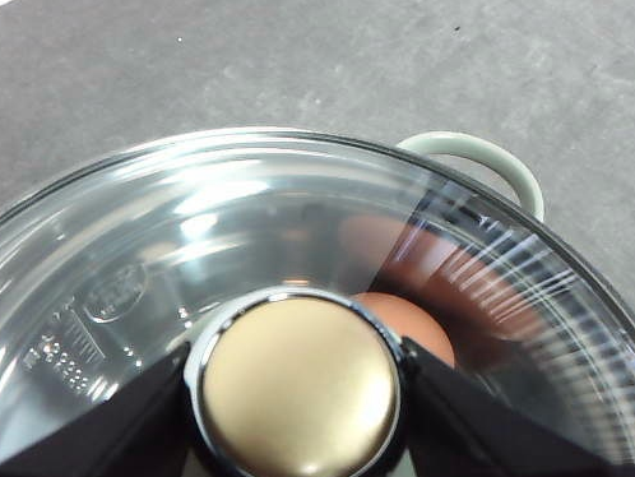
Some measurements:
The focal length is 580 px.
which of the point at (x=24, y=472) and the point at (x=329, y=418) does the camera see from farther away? the point at (x=329, y=418)
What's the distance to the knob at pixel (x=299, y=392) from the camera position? 106 mm
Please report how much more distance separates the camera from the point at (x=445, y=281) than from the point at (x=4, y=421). 46 mm
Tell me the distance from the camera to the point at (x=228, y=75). 442 mm
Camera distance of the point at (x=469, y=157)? 257 mm
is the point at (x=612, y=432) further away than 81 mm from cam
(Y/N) Y
